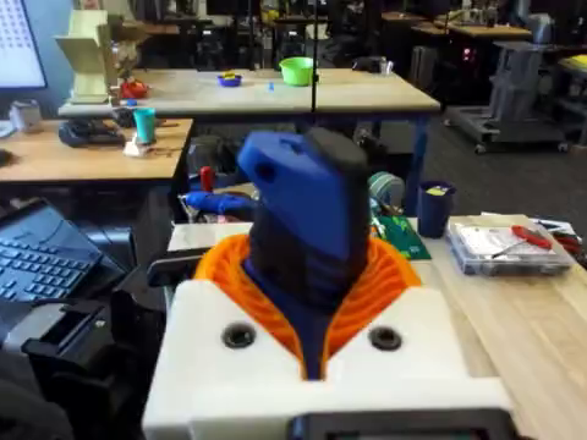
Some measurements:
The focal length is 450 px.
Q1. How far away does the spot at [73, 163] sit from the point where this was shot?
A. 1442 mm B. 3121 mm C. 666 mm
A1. A

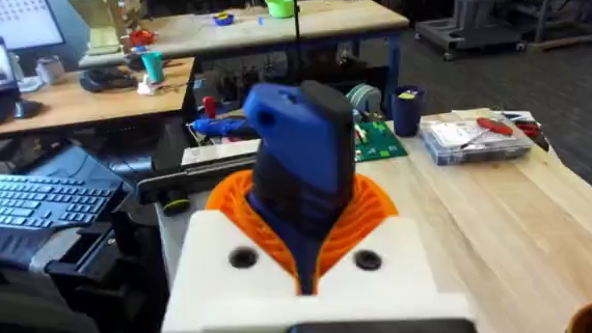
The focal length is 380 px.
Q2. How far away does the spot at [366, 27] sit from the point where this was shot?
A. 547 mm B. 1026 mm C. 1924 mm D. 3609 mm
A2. C

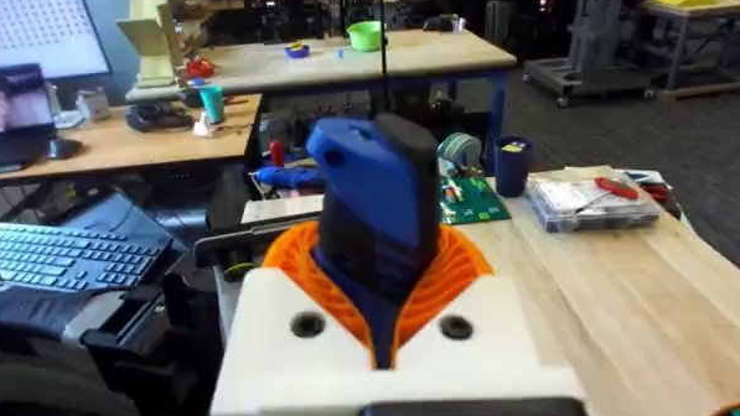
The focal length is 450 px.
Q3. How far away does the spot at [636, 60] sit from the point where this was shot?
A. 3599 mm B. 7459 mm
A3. A

